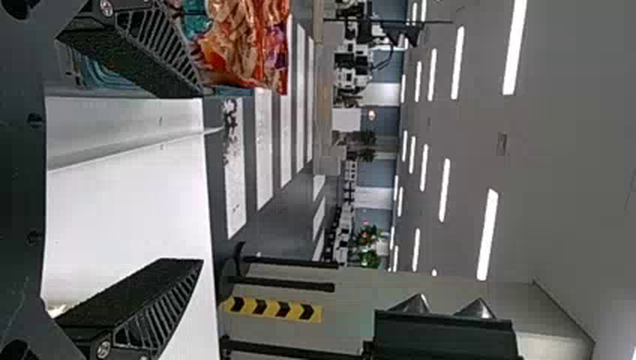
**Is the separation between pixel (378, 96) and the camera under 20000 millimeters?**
yes

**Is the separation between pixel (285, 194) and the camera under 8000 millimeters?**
yes

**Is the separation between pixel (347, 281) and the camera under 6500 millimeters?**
yes

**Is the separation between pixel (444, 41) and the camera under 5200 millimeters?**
no

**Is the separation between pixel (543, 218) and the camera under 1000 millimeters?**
no

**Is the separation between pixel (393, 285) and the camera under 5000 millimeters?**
yes

